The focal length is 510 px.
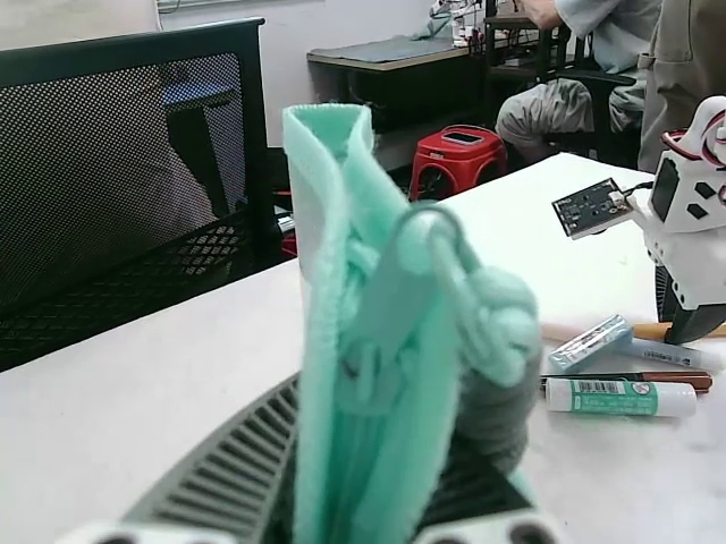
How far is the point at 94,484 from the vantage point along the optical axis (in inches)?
11.51

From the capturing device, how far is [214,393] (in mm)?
343

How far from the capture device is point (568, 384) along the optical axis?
0.994 feet

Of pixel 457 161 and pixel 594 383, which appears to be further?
pixel 457 161

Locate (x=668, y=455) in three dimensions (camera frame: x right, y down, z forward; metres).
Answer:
(0.159, 0.095, 0.268)

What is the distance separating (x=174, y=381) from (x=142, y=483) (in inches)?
3.21

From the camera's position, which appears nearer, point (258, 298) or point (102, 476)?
point (102, 476)

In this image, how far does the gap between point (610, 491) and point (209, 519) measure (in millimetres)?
235

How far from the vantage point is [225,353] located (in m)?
0.377

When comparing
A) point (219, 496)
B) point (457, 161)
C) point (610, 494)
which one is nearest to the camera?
point (219, 496)

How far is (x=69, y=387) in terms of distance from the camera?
0.365 metres

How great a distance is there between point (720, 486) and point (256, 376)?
27.1 cm

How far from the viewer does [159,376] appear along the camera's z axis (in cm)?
36.3

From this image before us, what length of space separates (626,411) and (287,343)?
22.5 cm

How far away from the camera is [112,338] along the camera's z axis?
1.339ft

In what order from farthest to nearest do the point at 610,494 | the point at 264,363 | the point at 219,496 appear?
the point at 264,363, the point at 610,494, the point at 219,496

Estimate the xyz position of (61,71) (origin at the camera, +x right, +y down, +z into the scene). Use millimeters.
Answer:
(-347, -232, 588)

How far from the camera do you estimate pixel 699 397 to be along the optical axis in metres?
0.300

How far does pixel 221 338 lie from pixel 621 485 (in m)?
0.280

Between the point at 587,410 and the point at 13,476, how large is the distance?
0.339 meters

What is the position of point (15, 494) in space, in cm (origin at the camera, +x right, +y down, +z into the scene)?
(-20.0, 12.7, 29.2)

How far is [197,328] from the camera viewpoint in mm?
407

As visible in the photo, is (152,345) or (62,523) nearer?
(62,523)
